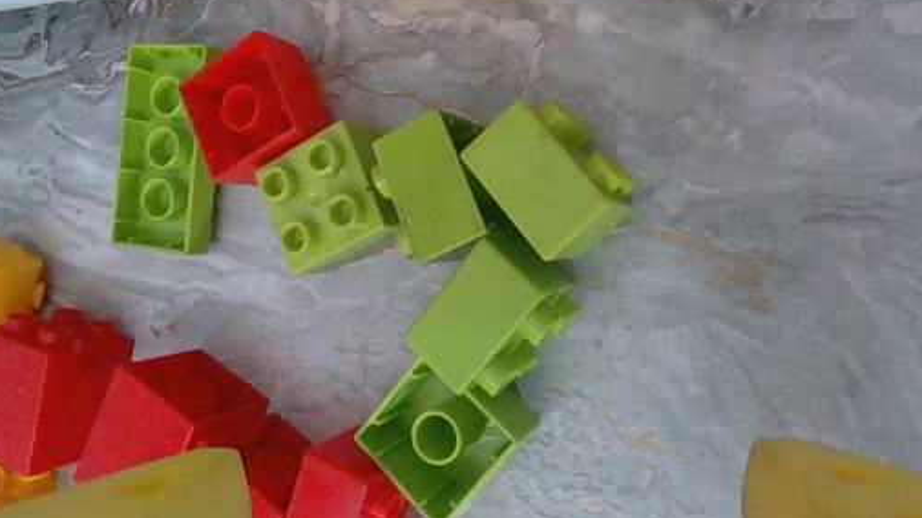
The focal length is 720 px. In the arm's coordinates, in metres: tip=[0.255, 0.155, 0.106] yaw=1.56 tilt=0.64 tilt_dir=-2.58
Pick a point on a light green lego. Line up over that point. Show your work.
Light green lego: pixel (504, 303)
Spot straight below the gripper: (632, 378)
Gap right in the picture ≈ -0.021 m
Gap up in the picture ≈ 0.020 m
Picture right, in the arm's axes = (cos(yaw), sin(yaw)) = (cos(1.56), sin(1.56)) = (0.011, 1.000)
Picture up, in the arm's axes = (-sin(yaw), cos(yaw)) = (-1.000, 0.011)
Move = gap right · picture right + gap up · picture up = -0.021 · (0.011, 1.000) + 0.020 · (-1.000, 0.011) = (-0.020, -0.021) m
Target = tip + move = (0.255, 0.155) + (-0.020, -0.021) = (0.235, 0.134) m
Distance to move = √((-0.020)² + (-0.021)²) = 0.029 m
Lined up before moving (within 0.02 m)? 0.029 ≥ 0.02, so no
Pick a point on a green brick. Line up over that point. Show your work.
Green brick: pixel (329, 212)
Spot straight below the gripper: (632, 378)
Gap right in the picture ≈ -0.071 m
Gap up in the picture ≈ 0.043 m
Picture right, in the arm's axes = (cos(yaw), sin(yaw)) = (cos(1.56), sin(1.56)) = (0.011, 1.000)
Picture up, in the arm's axes = (-sin(yaw), cos(yaw)) = (-1.000, 0.011)
Move = gap right · picture right + gap up · picture up = -0.071 · (0.011, 1.000) + 0.043 · (-1.000, 0.011) = (-0.044, -0.071) m
Target = tip + move = (0.255, 0.155) + (-0.044, -0.071) = (0.211, 0.084) m
Distance to move = √((-0.044)² + (-0.071)²) = 0.084 m
Lined up before moving (within 0.02 m)? 0.084 ≥ 0.02, so no
